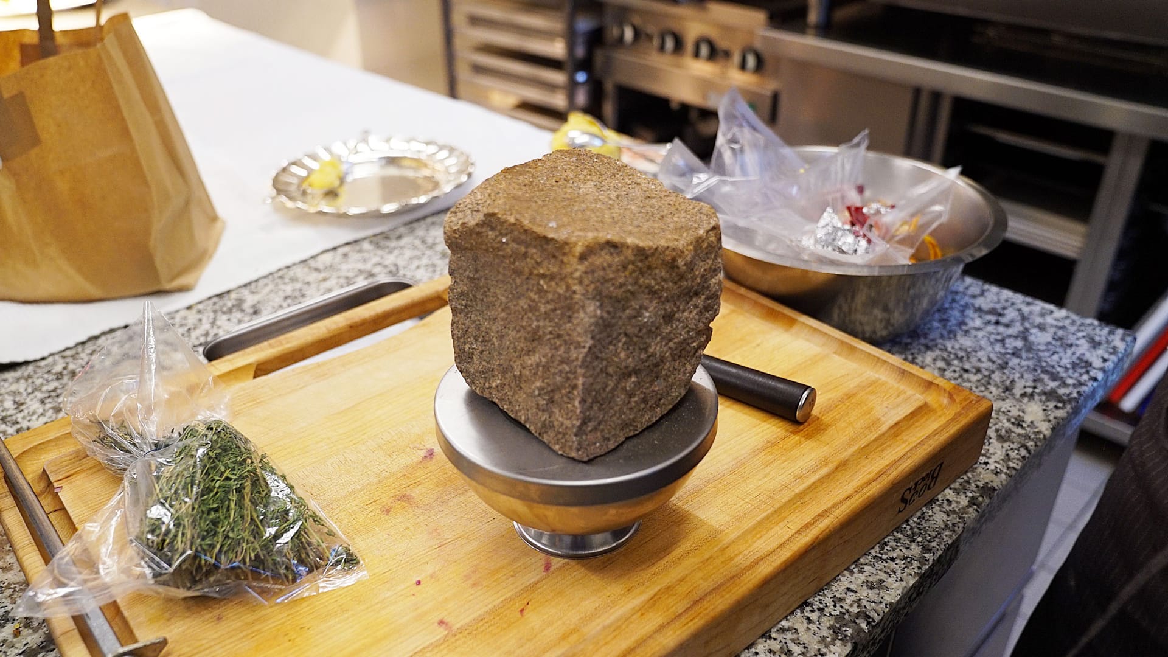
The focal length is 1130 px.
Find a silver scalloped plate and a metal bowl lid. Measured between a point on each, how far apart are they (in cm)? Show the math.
Silver scalloped plate: at (375, 176), depth: about 131.7 cm
Metal bowl lid: at (566, 476), depth: about 67.3 cm
Offset across the image: about 35.2 cm
Depth offset = 131.7 - 67.3 = 64.4 cm
Distance = sqrt(offset across the image^2 + depth offset^2) = sqrt(35.2^2 + 64.4^2) = 73.4 cm
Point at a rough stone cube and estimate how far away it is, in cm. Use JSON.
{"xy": [581, 297], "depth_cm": 64.2}
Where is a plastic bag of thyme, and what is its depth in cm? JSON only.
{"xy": [181, 493], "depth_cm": 69.9}
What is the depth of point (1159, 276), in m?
1.770
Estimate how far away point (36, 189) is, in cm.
94.9
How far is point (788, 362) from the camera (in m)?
0.925
